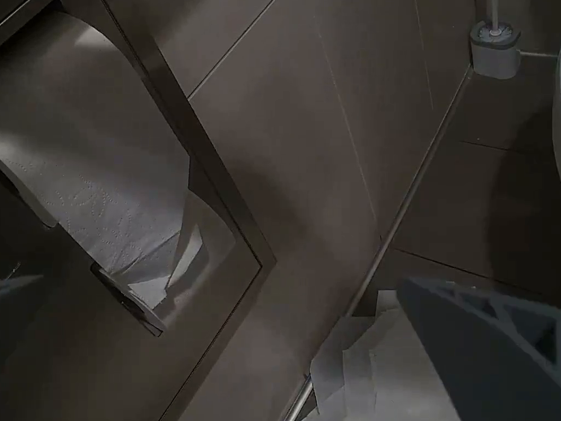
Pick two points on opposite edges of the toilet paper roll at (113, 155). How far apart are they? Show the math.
Actual size ≈ 12.5 cm
Edge pixels: (45, 222), (160, 110)
Size in pixels = √((160 − 45)² + (222 − 110)²) = 161 px
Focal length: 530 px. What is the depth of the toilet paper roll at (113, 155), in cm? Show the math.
Depth = focal length × actual size ÷ size in pixels = 530 × 12.5 ÷ 161 = 41.1 cm
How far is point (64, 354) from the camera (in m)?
0.480
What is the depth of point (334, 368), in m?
0.862
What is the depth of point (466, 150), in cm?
112.5
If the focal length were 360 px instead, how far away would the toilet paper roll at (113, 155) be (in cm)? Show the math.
Depth = focal length × actual size ÷ size in pixels = 360 × 12.5 ÷ 161 = 28.0 cm
